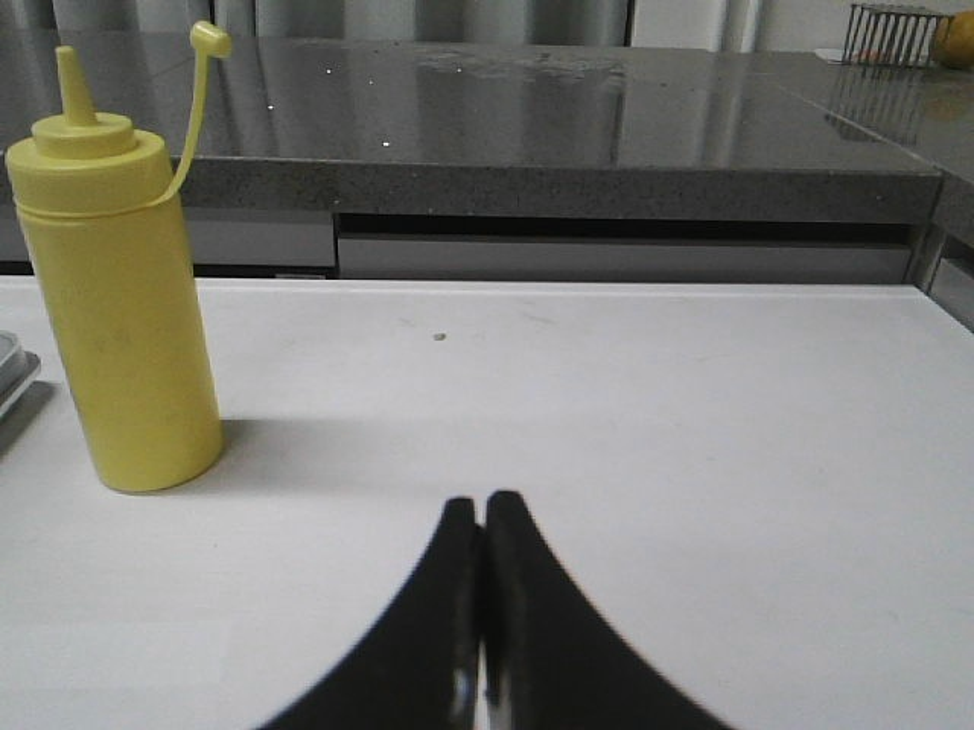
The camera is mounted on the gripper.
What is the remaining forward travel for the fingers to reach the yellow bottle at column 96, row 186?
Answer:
~198mm
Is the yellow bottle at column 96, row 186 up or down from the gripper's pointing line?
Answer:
Up
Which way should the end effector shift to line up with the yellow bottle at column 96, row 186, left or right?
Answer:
Left
